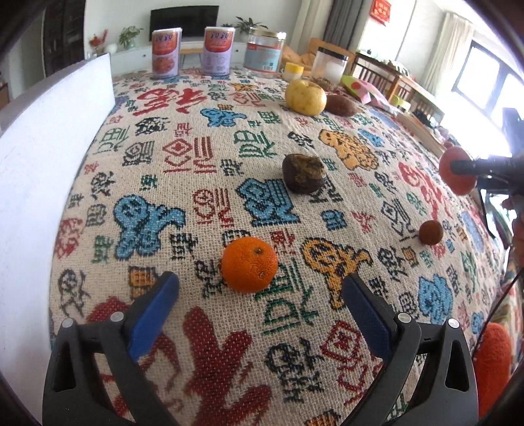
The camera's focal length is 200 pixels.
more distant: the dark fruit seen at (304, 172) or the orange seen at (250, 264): the dark fruit
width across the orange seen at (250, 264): 31 mm
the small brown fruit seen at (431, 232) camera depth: 156 mm
